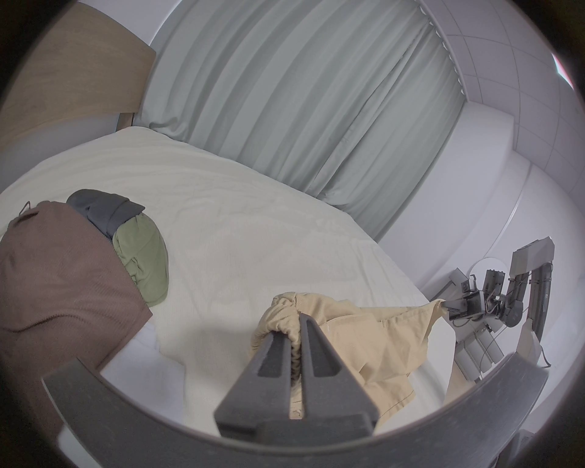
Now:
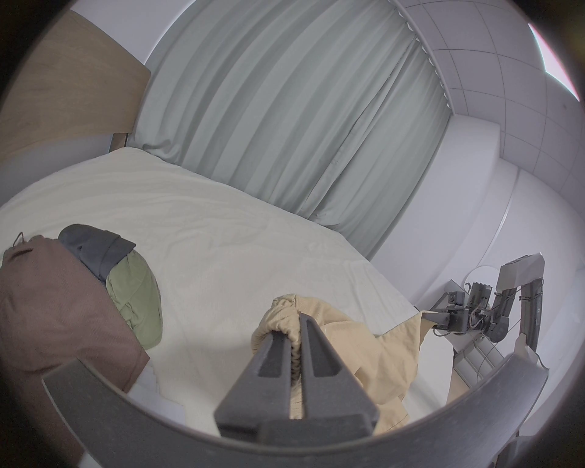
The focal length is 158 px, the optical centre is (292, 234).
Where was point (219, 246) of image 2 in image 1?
[228, 214]
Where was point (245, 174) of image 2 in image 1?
[253, 150]
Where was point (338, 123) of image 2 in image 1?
[348, 101]
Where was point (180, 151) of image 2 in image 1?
[187, 129]
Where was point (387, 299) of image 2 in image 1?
[393, 279]
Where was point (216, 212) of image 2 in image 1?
[225, 184]
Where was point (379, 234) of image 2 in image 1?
[388, 217]
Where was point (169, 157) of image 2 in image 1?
[176, 135]
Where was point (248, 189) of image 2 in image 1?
[256, 165]
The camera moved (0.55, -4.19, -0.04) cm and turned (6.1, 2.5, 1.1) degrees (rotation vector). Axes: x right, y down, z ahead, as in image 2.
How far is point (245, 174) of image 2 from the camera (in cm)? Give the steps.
Same point in image 1: (253, 150)
Lens distortion: too large to triangulate
Depth by eye ≈ 105.6 cm
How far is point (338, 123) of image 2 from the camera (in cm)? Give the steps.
Same point in image 1: (348, 101)
Lens distortion: too large to triangulate
Depth by eye ≈ 105.8 cm
